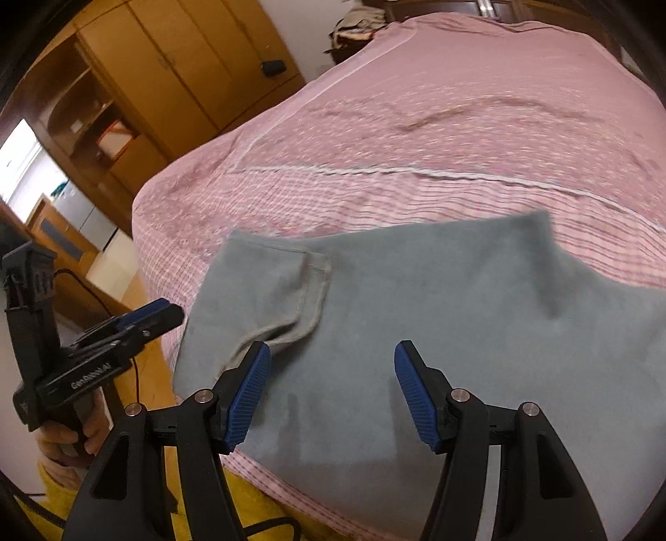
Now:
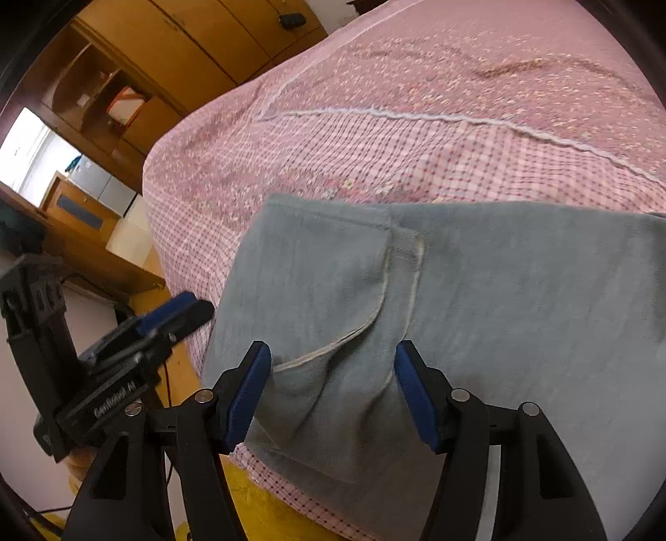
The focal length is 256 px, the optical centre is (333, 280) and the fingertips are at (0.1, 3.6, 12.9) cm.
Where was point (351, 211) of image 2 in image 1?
[283, 242]
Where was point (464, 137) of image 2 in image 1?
[372, 185]
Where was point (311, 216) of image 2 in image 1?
[258, 247]
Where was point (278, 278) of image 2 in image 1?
[235, 297]
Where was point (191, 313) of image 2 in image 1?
[164, 313]
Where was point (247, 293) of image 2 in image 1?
[213, 310]
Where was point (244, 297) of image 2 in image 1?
[211, 314]
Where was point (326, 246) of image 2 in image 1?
[266, 269]
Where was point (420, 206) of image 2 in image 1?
[328, 236]
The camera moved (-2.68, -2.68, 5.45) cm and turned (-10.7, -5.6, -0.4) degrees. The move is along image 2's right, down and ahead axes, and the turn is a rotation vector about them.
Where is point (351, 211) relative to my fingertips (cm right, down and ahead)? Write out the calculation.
Match in image 1: (283, 242)
Lens distortion: small
With the camera's turn undone = (283, 242) rotated by (10.7, 5.6, 0.4) degrees = (307, 192)
Shift in x = 307 − 351 = -44 px
Pixels from centre = 307 − 333 = -26 px
Depth = (focal length × move right − pixels from centre × move ahead) ÷ shift = (256 × (-2.68) − (-26) × 5.45) ÷ (-44) = (-686.08 − (-141.7)) ÷ (-44) = -544.38 ÷ (-44) = 12.4 cm
Right of the camera = (x − centre x) × depth ÷ focal length = (351 − 333) × 12.4 ÷ 256 = 0.9 cm
Down from the camera = (y − centre y) × depth ÷ focal length = (211 − 280) × 12.4 ÷ 256 = -3.3 cm
Offset = (right, down, depth) − fingertips = (0.9, -3.3, 12.4) − (0.1, 3.6, 12.9) = (0.8, -6.9, -0.5) cm
Would closing now pinch that exact spot? no
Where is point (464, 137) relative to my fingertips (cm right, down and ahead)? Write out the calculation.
Match in image 1: (372, 185)
Lens distortion: too large to triangulate
Estimated depth ≈ 12.5 cm
Right of the camera ≈ 8.1 cm
Down from the camera ≈ -8.9 cm
Offset = (right, down, depth) − fingertips = (8.1, -8.9, 12.5) − (0.1, 3.6, 12.9) = (8.0, -12.5, -0.4) cm
Would closing now pinch that exact spot? no
